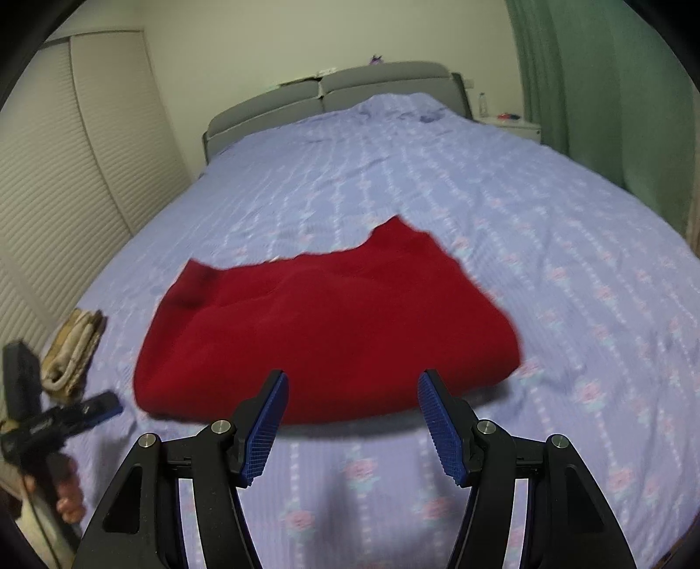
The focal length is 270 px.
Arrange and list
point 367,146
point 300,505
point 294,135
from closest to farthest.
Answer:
point 300,505 < point 367,146 < point 294,135

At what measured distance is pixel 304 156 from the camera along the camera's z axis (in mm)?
814

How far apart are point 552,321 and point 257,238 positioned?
0.43 meters

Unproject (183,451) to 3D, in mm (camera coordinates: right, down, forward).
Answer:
(-53, 46, 62)

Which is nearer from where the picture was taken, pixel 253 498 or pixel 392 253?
pixel 253 498

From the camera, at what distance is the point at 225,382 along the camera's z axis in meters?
0.20

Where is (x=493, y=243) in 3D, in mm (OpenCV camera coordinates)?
(171, -71, 296)

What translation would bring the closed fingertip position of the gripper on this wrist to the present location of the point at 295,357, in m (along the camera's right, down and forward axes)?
(-0.046, 0.006, 0.071)

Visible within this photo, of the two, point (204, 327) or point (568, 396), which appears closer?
point (568, 396)

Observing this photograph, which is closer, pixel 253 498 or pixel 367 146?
pixel 253 498

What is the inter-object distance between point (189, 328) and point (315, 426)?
0.18m

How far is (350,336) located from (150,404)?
0.747 feet

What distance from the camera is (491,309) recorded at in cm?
17.7

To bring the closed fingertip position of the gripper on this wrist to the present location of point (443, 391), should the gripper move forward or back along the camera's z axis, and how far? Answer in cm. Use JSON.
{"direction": "back", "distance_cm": 3.5}

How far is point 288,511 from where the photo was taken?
15.5 cm

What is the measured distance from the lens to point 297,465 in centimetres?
18.0

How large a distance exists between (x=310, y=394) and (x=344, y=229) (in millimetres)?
258

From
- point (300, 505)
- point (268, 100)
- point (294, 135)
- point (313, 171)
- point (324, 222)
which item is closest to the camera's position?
point (300, 505)

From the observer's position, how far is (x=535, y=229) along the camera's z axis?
0.974ft

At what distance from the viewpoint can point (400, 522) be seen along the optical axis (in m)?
0.14

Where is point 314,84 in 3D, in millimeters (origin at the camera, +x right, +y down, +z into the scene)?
(-266, -1466, 1384)

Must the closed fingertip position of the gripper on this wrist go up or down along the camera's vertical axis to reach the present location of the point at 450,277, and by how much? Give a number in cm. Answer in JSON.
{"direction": "up", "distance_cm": 5.7}

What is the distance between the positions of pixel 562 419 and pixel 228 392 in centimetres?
27.2

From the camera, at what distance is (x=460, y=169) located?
47.0 cm

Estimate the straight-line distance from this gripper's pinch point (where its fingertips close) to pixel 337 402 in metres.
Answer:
0.06

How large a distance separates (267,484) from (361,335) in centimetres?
14.5

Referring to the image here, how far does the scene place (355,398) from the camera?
180mm
